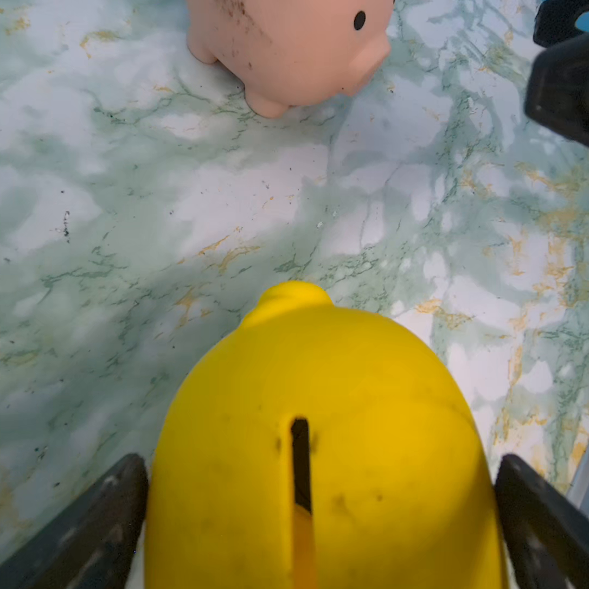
**Question:** Left/right offset of the pale pink piggy bank located at (290, 21) with respect to the end effector? I need it in mm. A rough figure will do.
**Answer:** For the pale pink piggy bank located at (290, 21): 10 millimetres left.

**Question:** Quick one: depth of the pale pink piggy bank located at (290, 21)? I need it in mm. A rough figure will do.
**Answer:** It's roughly 166 millimetres from the lens.

**Question:** Please tell me how far I should go up or down in the tool frame to center on the pale pink piggy bank located at (290, 21). I need it in mm. A rough figure will do.
**Answer:** 107 millimetres up in the tool frame.

